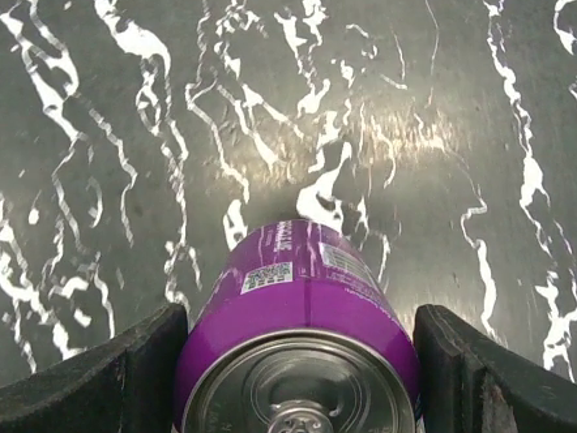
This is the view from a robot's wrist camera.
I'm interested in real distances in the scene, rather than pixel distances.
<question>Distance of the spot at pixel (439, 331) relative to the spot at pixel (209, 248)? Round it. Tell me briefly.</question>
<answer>Straight line: 22 centimetres.</answer>
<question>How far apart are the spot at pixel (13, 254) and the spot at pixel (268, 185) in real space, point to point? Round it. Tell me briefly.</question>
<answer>That's roughly 16 centimetres.</answer>
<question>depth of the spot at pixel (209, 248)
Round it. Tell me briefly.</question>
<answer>It's roughly 32 centimetres from the lens.</answer>
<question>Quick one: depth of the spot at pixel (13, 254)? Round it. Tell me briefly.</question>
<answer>Approximately 33 centimetres.</answer>
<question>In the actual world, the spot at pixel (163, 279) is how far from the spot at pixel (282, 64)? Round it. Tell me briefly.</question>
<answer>Around 15 centimetres, point to point.</answer>
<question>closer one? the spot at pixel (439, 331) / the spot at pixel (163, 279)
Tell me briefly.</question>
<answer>The spot at pixel (439, 331) is closer to the camera.</answer>
